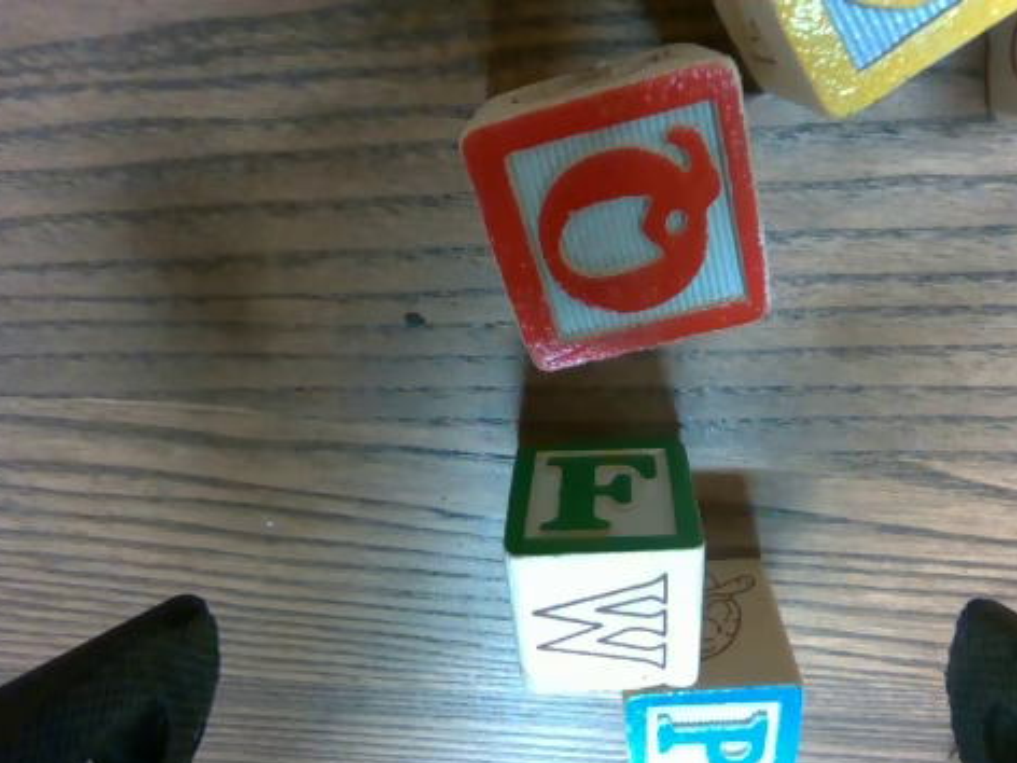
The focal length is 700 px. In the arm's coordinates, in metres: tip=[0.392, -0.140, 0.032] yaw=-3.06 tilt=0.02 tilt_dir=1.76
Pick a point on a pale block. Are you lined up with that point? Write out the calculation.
Pale block: at (602, 531)
Going straight down, the gripper lands at: (567, 589)
Gap right in the image: about 0.005 m
Gap up in the image: about 0.008 m
Image right, in the arm's axes = (cos(yaw), sin(yaw)) = (cos(-3.06), sin(-3.06)) = (-0.997, -0.082)
Image up, in the arm's axes = (-sin(yaw), cos(yaw)) = (0.082, -0.997)
Move = gap right * image right + gap up * image up = 0.005 * (-0.997, -0.082) + 0.008 * (0.082, -0.997) = (-0.004, -0.008) m
Target = tip + move = (0.392, -0.140) + (-0.004, -0.008) = (0.388, -0.148) m
Distance to move = sqrt((-0.004)^2 + (-0.008)^2) = 0.009 m
Lined up (within 0.02 m)? 0.009 < 0.02, so yes
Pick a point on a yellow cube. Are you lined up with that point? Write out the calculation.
Yellow cube: at (832, 52)
Going straight down, the gripper lands at: (567, 589)
Gap right in the image: about 0.026 m
Gap up in the image: about 0.072 m
Image right, in the arm's axes = (cos(yaw), sin(yaw)) = (cos(-3.06), sin(-3.06)) = (-0.997, -0.082)
Image up, in the arm's axes = (-sin(yaw), cos(yaw)) = (0.082, -0.997)
Move = gap right * image right + gap up * image up = 0.026 * (-0.997, -0.082) + 0.072 * (0.082, -0.997) = (-0.020, -0.074) m
Target = tip + move = (0.392, -0.140) + (-0.020, -0.074) = (0.372, -0.214) m
Distance to move = sqrt((-0.020)^2 + (-0.074)^2) = 0.077 m
Lined up (within 0.02 m)? 0.077 >= 0.02, so no
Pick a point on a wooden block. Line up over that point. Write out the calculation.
Wooden block: at (606, 149)
Going straight down, the gripper lands at: (567, 589)
Gap right in the image: about 0.004 m
Gap up in the image: about 0.063 m
Image right, in the arm's axes = (cos(yaw), sin(yaw)) = (cos(-3.06), sin(-3.06)) = (-0.997, -0.082)
Image up, in the arm's axes = (-sin(yaw), cos(yaw)) = (0.082, -0.997)
Move = gap right * image right + gap up * image up = 0.004 * (-0.997, -0.082) + 0.063 * (0.082, -0.997) = (0.001, -0.063) m
Target = tip + move = (0.392, -0.140) + (0.001, -0.063) = (0.393, -0.203) m
Distance to move = sqrt(0.001^2 + (-0.063)^2) = 0.063 m
Lined up already (within 0.02 m)? 0.063 >= 0.02, so no
